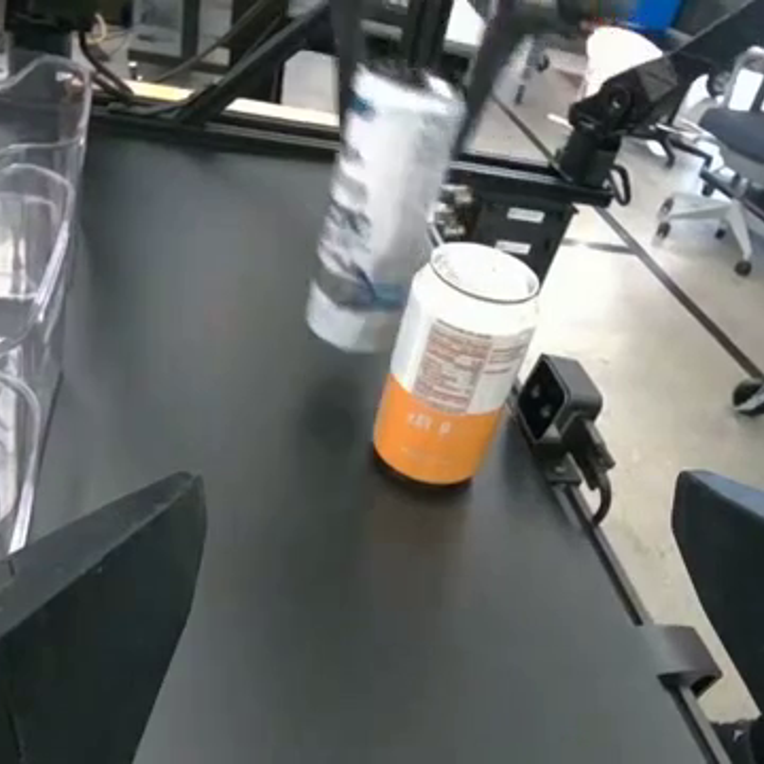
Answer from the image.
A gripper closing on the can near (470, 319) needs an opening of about 6cm.
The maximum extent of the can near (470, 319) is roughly 13cm.
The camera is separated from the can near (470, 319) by 32cm.
